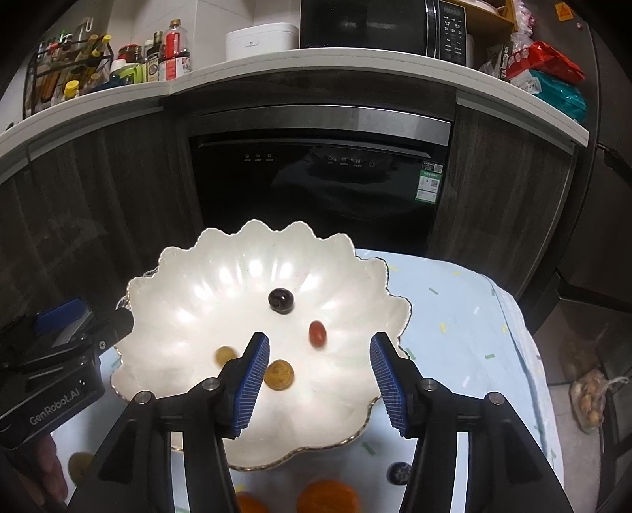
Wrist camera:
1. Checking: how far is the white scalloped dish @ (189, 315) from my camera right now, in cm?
Roughly 25.5 cm.
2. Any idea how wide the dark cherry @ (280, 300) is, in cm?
Roughly 2.8 cm.
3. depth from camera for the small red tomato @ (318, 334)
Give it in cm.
Roughly 24.0 cm.
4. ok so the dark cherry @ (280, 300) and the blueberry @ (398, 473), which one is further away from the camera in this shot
The dark cherry.
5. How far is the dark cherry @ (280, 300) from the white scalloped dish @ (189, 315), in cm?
Roughly 11.3 cm.
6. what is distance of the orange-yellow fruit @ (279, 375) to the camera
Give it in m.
Roughly 0.191 m.
